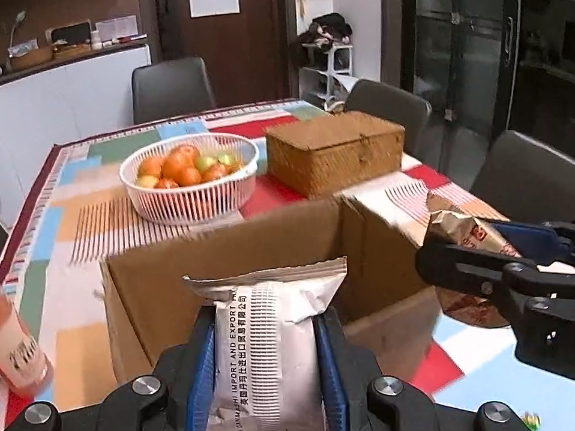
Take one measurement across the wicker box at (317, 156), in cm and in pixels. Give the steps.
Actual size ≈ 28.3 cm
Edge pixels: (267, 168), (404, 138)
Apparent size = sqrt((404 - 267)^2 + (168 - 138)^2) = 140 px
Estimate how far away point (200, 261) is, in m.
0.318
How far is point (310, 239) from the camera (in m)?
0.358
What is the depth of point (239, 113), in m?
1.156
